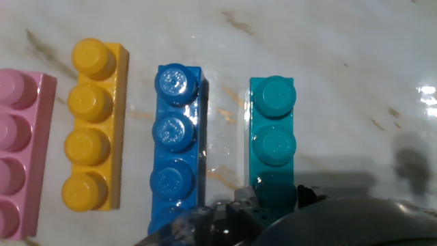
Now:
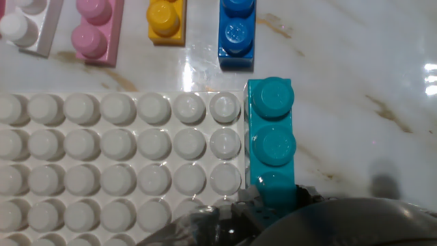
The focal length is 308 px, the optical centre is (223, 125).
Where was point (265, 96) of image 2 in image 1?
moved
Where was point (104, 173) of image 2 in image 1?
out of view
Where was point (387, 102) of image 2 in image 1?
out of view
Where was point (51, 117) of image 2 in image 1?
out of view
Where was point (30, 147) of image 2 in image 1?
out of view
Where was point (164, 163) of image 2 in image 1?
out of view
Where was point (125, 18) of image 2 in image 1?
[47, 172]
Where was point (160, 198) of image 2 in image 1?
out of view
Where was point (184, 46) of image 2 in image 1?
[117, 206]
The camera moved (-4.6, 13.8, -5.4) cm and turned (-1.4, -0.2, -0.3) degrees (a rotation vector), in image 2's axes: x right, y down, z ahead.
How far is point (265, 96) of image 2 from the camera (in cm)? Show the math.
Match in image 1: it moved, so can't triangulate
Depth by eye: about 18.8 cm
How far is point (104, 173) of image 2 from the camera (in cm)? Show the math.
Match in image 1: out of view, so can't triangulate
Depth by eye: about 27.3 cm
